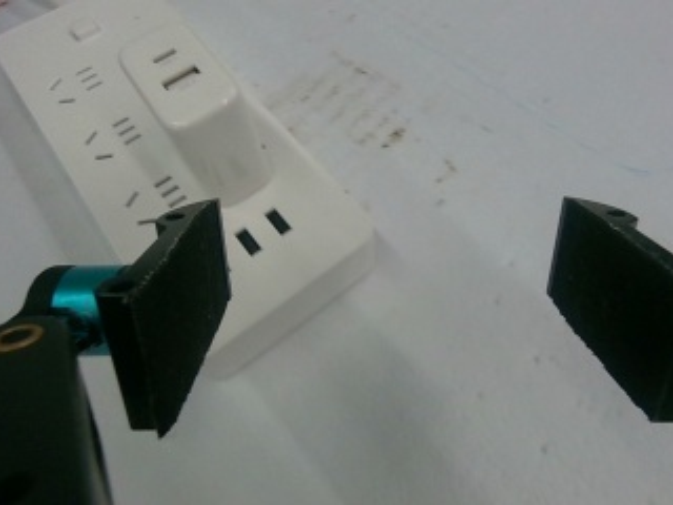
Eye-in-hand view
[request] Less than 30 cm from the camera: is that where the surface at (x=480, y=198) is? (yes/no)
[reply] Yes
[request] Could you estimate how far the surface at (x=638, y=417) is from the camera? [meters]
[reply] 0.167
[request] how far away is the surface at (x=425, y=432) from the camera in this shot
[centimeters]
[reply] 17.0
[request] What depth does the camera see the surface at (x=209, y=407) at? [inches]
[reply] 7.1
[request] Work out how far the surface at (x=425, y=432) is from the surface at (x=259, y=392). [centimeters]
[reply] 6.6
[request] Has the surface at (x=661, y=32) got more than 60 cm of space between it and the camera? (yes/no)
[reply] No
